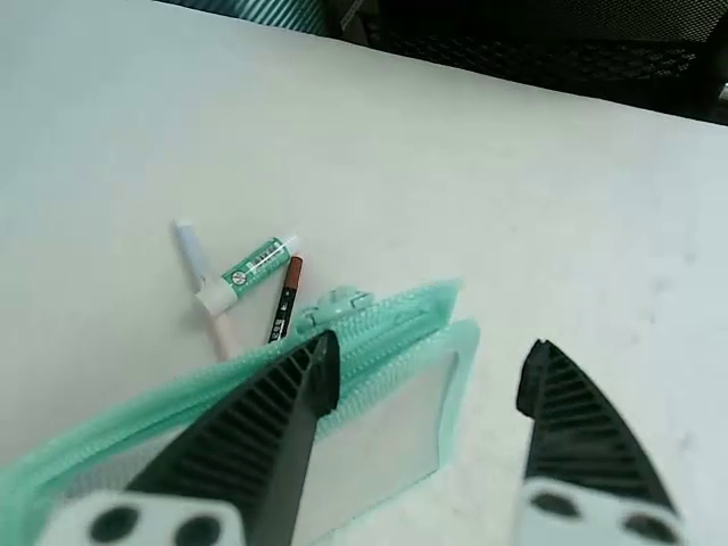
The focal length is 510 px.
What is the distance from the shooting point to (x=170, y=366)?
330 millimetres

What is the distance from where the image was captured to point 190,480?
85 millimetres

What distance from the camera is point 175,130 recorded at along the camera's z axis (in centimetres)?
40.1

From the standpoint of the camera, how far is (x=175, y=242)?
0.364 m

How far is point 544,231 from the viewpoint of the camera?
351 millimetres

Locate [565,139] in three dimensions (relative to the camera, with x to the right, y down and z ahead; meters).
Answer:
(0.139, -0.099, 0.378)

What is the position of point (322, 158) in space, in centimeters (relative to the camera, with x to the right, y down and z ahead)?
(-4.0, -8.6, 38.3)

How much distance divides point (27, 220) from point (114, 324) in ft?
0.377

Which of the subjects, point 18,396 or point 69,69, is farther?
point 69,69

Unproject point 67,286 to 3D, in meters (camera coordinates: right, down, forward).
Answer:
(-0.213, 0.009, 0.356)

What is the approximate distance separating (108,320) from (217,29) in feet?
0.856

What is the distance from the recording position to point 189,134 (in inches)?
15.70

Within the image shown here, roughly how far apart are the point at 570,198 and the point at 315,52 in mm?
233

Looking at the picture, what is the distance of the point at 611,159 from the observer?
0.369m

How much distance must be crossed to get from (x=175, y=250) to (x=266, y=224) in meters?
0.066

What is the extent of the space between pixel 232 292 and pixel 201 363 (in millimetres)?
49

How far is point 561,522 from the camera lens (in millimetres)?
74

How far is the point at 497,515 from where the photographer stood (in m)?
0.286

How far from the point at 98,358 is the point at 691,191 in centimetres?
41.5
